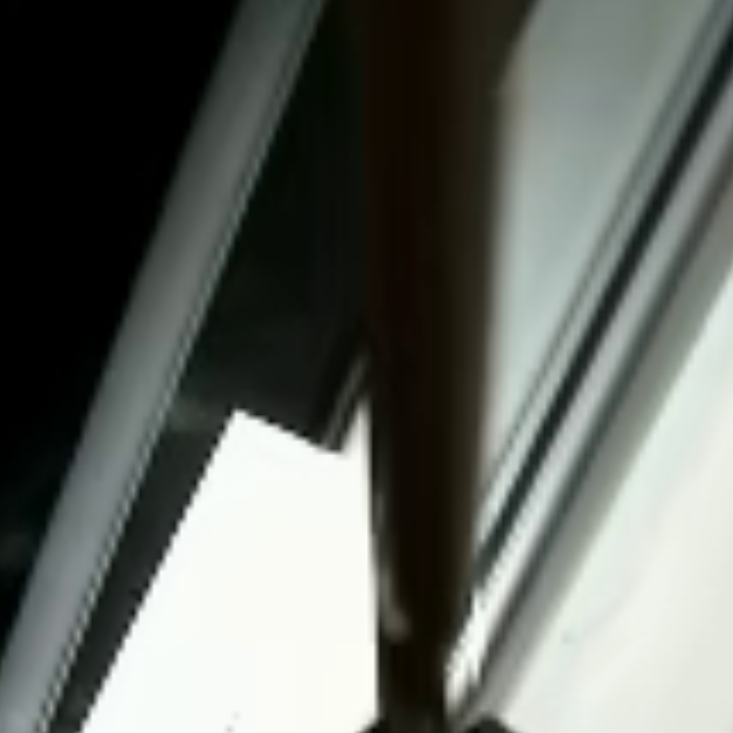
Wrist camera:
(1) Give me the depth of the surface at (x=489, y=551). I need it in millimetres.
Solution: 288
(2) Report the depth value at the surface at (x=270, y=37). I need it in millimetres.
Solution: 266
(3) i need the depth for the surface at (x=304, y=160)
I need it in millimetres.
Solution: 272
